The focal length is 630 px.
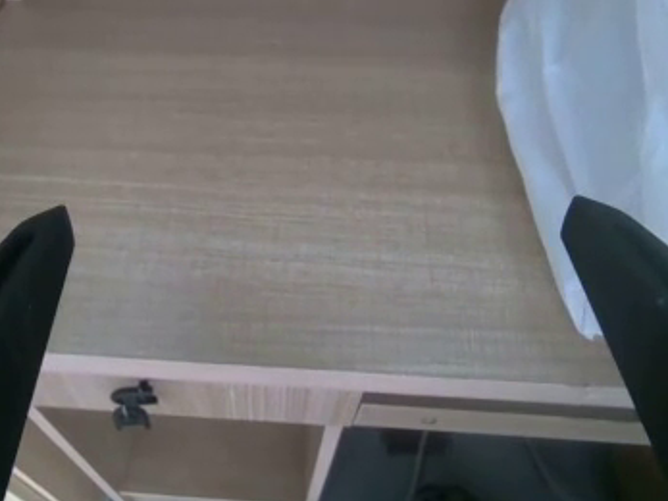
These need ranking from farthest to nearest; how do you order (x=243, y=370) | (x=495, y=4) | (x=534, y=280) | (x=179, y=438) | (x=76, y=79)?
(x=179, y=438) > (x=495, y=4) > (x=76, y=79) > (x=534, y=280) > (x=243, y=370)

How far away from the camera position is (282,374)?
0.361 metres

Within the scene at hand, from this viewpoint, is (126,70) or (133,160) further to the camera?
(126,70)

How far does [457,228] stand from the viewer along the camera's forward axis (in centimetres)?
42.6

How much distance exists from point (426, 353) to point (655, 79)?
185mm

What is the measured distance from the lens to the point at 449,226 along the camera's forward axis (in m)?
0.427

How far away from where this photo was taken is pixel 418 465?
102.7 centimetres

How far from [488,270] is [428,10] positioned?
10.17 inches

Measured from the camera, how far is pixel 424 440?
41.37 inches

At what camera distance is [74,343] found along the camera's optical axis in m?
0.351

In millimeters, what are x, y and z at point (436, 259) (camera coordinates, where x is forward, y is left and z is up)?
(411, -62, -6)

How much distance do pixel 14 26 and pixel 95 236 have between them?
0.228 meters

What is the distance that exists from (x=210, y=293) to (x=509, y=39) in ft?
0.891

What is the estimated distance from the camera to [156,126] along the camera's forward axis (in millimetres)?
448

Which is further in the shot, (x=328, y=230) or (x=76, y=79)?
(x=76, y=79)

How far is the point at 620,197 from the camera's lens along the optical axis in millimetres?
365

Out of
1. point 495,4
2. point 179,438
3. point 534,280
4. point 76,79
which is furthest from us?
point 179,438

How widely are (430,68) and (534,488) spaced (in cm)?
76.1

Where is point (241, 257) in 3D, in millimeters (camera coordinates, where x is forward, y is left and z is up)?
(395, 58, -5)

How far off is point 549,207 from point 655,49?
98 mm

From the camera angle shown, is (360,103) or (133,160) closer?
(133,160)

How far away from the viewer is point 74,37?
49.1cm

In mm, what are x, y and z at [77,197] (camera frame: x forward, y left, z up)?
(406, 170, 35)
